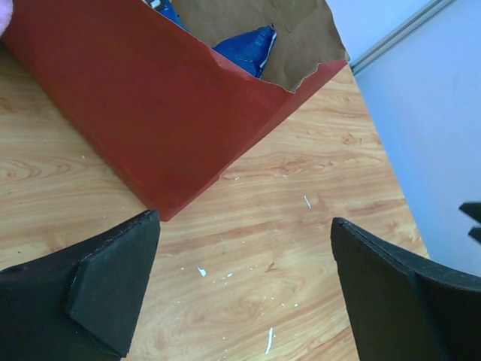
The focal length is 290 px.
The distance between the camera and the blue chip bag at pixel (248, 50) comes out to 29 centimetres.
